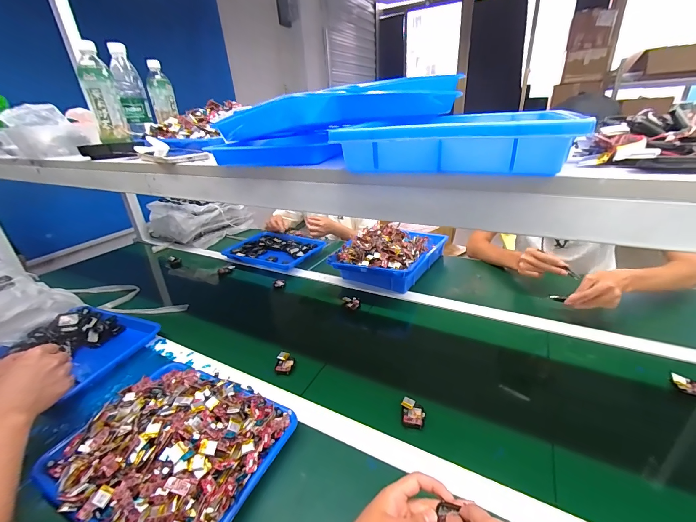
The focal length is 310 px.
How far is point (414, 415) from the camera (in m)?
0.532
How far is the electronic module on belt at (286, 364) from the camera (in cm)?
66.9
